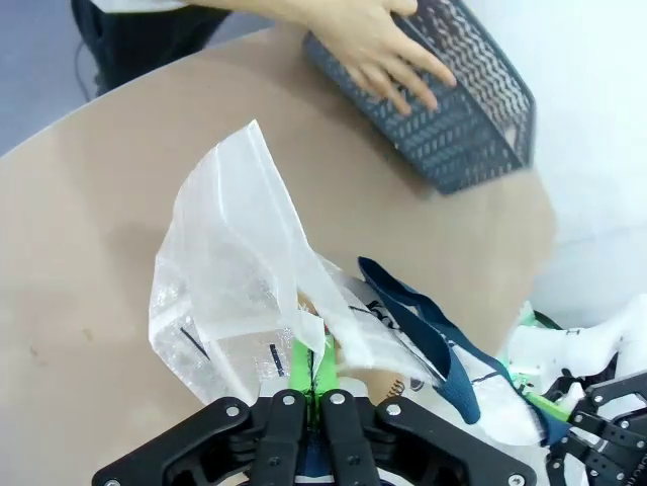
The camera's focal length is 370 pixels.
> Give me the range from the camera to the spot at (510, 276). I need it in cm. Round it.
The camera is 59 centimetres from the spot at (510, 276).
> How far from the camera would you say the spot at (99, 114) is? I need it in cm. Round it.
Somewhere near 31 centimetres.
> Calculate the distance from the spot at (548, 246) to the spot at (143, 455). I need it in cm. Round it.
Approximately 84 centimetres.
> Does the spot at (548, 246) lie farther from the camera than the spot at (318, 224)? Answer yes or no.
Yes
> Measure how far the spot at (541, 392) and the spot at (510, 276) are from each other. I need it in cm. Round it.
Somewhere around 35 centimetres.
> Give an estimate of the distance between the spot at (537, 365) and the spot at (99, 114). I need it in cm. Round it.
Roughly 90 centimetres.
> Quick one: depth of the spot at (541, 392)? I need it in cm. Round it.
Somewhere near 70 centimetres.
> Given 3 centimetres, is the spot at (143, 455) nearer the camera than that? Answer yes or no.
No
